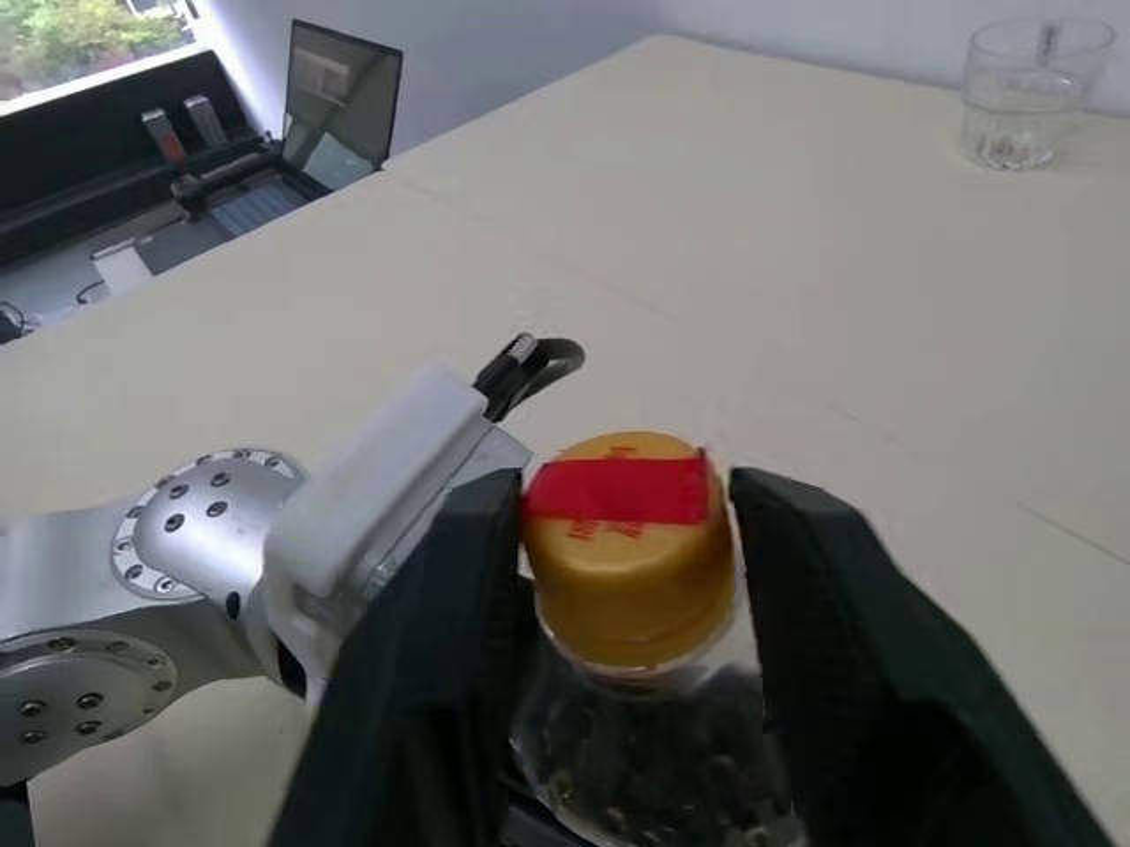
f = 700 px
Grasp planning: width of the yellow cap, in inches? Answer: Close to 1.0 inches.
What depth would a depth sensor at the camera report for the yellow cap, in inches? Answer: Estimated at 3.5 inches.
